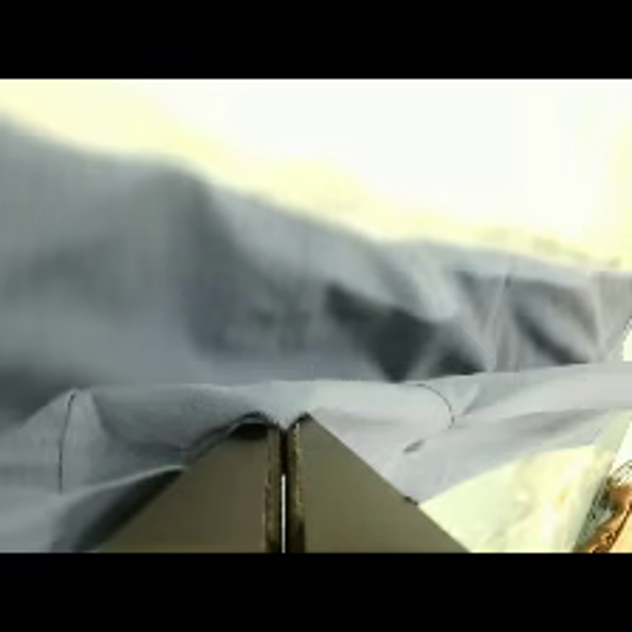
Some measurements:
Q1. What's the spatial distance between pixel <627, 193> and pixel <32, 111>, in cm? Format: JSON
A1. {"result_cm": 44.1}

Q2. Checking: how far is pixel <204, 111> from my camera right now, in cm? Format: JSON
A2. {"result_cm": 21.1}

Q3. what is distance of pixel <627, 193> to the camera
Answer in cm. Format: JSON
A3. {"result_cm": 48.8}

